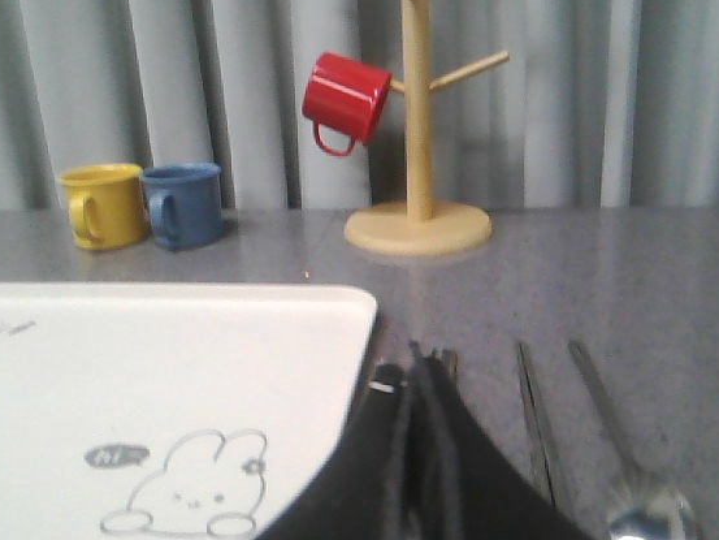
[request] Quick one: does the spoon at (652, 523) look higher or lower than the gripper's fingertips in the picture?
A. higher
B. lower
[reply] B
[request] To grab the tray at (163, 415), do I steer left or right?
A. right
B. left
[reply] B
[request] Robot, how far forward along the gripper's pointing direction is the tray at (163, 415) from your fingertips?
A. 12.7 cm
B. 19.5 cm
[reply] B
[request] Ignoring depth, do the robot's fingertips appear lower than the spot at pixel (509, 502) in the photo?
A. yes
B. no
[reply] B
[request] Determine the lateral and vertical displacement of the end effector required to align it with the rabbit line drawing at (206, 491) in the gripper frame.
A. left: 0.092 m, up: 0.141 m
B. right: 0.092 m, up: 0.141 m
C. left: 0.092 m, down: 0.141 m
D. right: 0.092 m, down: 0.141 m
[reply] C
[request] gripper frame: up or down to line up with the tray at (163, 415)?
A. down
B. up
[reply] A
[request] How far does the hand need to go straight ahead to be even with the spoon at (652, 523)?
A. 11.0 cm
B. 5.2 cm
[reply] A
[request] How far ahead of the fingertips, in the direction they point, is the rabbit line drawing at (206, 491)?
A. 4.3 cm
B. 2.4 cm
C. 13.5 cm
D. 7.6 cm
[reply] C
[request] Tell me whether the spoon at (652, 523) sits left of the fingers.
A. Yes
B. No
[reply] B
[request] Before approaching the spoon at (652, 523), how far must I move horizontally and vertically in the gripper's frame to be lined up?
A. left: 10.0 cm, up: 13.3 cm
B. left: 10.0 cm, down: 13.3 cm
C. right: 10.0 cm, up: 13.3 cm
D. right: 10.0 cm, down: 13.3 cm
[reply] D
